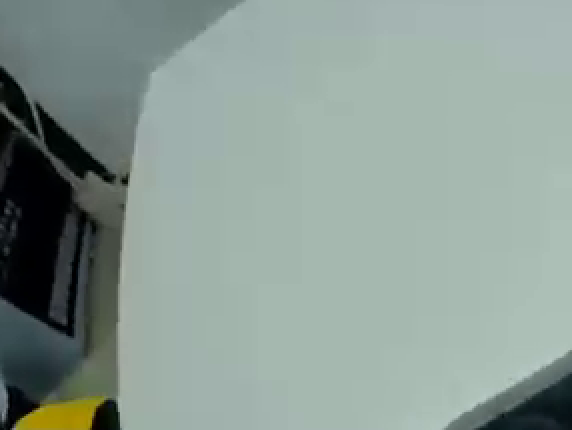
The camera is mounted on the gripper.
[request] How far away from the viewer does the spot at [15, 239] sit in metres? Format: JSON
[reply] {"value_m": 1.637}
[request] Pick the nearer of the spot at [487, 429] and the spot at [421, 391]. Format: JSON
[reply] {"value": "spot at [487, 429]"}
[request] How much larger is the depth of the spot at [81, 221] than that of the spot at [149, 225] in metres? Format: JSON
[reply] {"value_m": 1.768}
